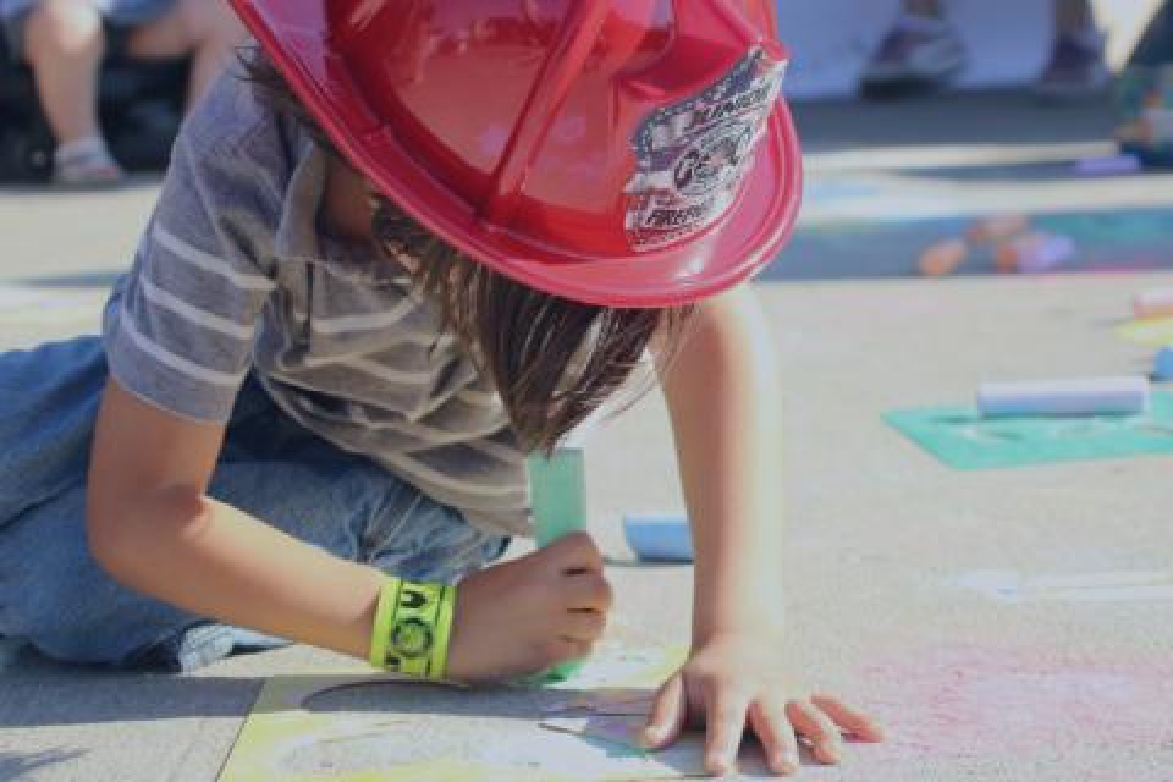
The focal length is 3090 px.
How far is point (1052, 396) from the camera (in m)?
3.556
